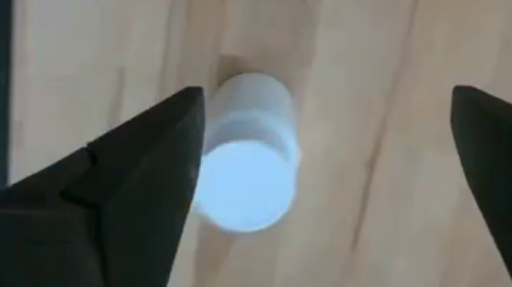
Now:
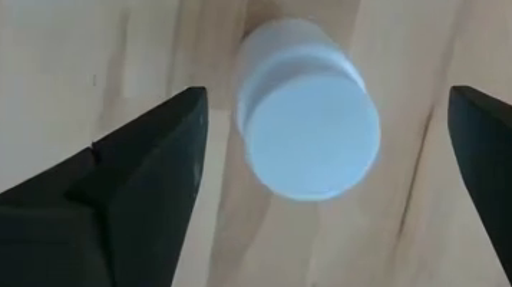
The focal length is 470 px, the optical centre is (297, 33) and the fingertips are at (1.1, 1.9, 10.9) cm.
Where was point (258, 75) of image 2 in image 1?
[219, 123]
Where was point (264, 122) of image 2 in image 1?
[208, 173]
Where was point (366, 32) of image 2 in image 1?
[318, 83]
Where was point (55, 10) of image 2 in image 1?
[68, 64]
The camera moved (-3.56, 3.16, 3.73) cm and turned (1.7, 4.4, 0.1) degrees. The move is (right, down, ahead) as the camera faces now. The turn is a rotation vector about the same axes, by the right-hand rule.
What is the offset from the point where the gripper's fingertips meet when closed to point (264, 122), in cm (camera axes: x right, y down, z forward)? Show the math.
In image 1: (208, 173)
Lens distortion: small
With the camera's turn undone = (208, 173) rotated by (-1.7, -4.4, -0.1) degrees = (169, 191)
Parallax in x = 169 - 264 = -95 px
Pixels from centre = 169 - 297 = -128 px
Depth = (focal length · move right - pixels from centre · move ahead) / parallax = (470 · (-3.56) - (-128) · 3.73) / (-95) = (-1673.2 - (-477.44)) / (-95) = -1195.76 / (-95) = 12.6 cm
Right of the camera = (x - centre x) · depth / focal length = (264 - 297) · 12.6 / 470 = -0.9 cm
Down from the camera = (y - centre y) · depth / focal length = (122 - 33) · 12.6 / 470 = 2.4 cm
Offset = (right, down, depth) - fingertips = (-0.9, 2.4, 12.6) - (1.1, 1.9, 10.9) = (-2.0, 0.5, 1.7) cm
If I closed now, would that point be between the fingertips? maybe
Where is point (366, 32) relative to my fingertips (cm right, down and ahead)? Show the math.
In image 1: (318, 83)
Lens distortion: small
With the camera's turn undone = (318, 83) rotated by (-1.7, -4.4, -0.1) degrees = (282, 97)
Parallax in x = 282 - 366 = -84 px
Pixels from centre = 282 - 297 = -15 px
Depth = (focal length · move right - pixels from centre · move ahead) / parallax = (470 · (-3.56) - (-15) · 3.73) / (-84) = (-1673.2 - (-55.95)) / (-84) = -1617.25 / (-84) = 19.3 cm
Right of the camera = (x - centre x) · depth / focal length = (366 - 297) · 19.3 / 470 = 2.8 cm
Down from the camera = (y - centre y) · depth / focal length = (32 - 33) · 19.3 / 470 = 0.0 cm
Offset = (right, down, depth) - fingertips = (2.8, 0.0, 19.3) - (1.1, 1.9, 10.9) = (1.7, -1.9, 8.4) cm
If I closed now, would that point be between the fingertips? no
